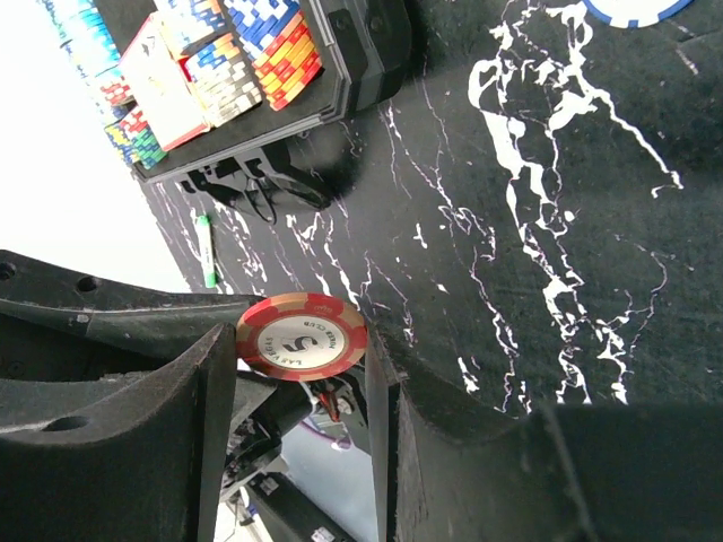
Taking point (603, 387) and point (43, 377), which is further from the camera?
point (603, 387)

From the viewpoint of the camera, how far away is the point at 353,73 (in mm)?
190

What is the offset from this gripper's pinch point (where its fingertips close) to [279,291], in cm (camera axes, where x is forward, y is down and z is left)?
(32.8, 0.1, 6.3)

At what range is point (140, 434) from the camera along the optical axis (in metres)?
0.063

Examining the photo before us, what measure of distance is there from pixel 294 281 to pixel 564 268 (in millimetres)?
262

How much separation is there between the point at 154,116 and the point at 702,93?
0.299 m

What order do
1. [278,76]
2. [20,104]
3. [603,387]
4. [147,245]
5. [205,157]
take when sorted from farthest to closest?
[147,245], [20,104], [205,157], [603,387], [278,76]

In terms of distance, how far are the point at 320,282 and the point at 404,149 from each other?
17.1 centimetres

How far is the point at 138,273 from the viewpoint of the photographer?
2.285 feet

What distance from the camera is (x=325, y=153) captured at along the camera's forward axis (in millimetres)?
310

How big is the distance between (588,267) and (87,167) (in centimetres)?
64.4

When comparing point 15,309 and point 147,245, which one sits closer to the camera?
point 15,309

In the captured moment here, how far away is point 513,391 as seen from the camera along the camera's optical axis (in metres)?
0.297

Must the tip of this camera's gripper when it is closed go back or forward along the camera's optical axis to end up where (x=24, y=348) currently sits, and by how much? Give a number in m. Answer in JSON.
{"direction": "forward", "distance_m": 0.031}

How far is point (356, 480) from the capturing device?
0.595 meters

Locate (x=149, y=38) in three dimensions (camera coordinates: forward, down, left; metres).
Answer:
(0.271, -0.132, 0.121)

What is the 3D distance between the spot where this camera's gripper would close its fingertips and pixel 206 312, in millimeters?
37

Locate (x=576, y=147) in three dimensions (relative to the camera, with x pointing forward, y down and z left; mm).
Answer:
(195, -48, -83)

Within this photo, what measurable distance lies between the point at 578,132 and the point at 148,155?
0.300 meters

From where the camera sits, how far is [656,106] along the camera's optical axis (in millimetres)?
170

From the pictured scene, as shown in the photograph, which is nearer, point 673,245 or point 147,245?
point 673,245

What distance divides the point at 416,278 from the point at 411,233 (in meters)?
0.033

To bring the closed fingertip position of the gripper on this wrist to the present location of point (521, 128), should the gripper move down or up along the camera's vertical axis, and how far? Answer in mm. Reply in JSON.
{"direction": "up", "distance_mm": 78}

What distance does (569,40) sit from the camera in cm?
17.8

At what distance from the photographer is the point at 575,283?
0.746ft

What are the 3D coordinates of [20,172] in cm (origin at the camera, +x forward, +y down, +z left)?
(59.2, -12.7, 43.5)

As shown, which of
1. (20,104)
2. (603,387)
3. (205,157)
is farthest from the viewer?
(20,104)
